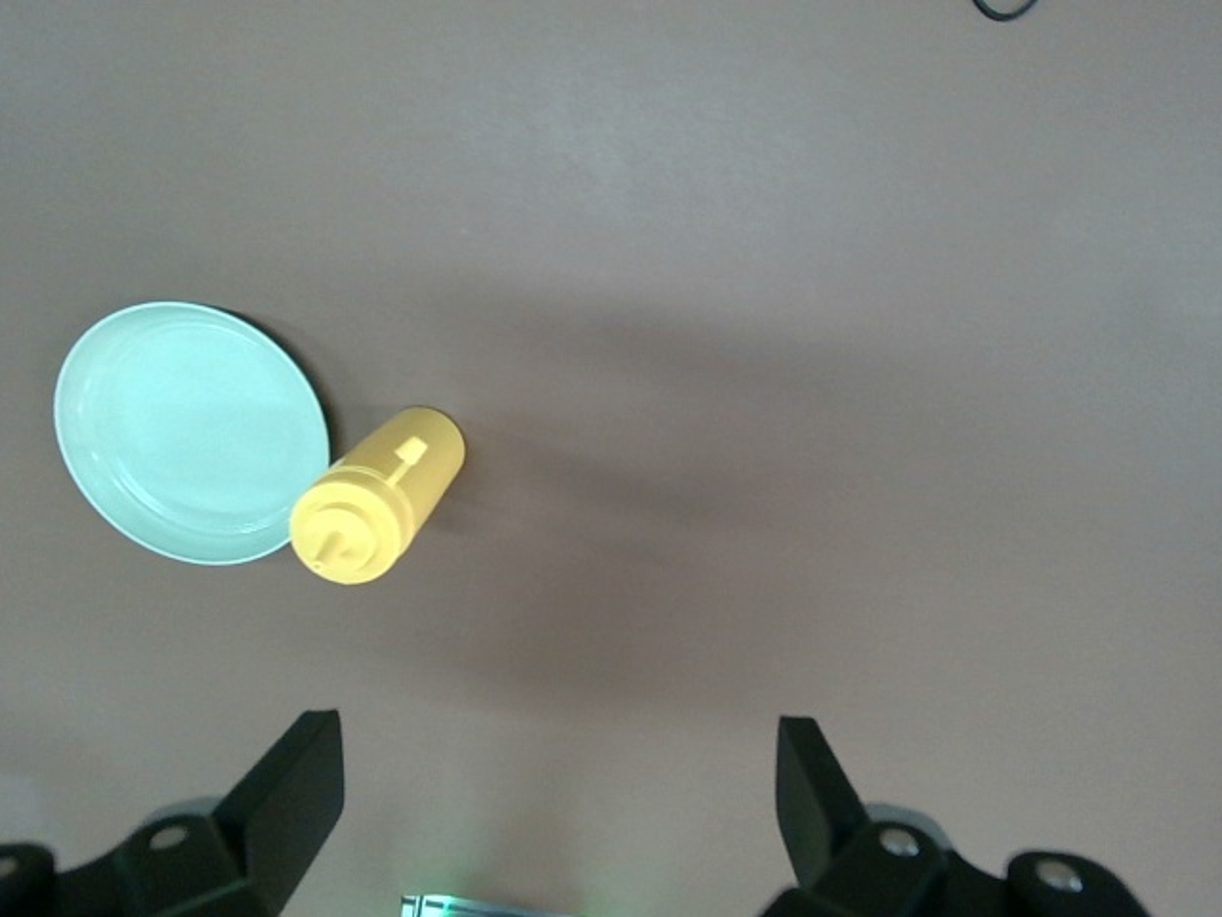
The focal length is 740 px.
In the real world, how wide is the yellow plastic squeeze bottle at 354,524 (cm)? Leave out the unit.
5.8
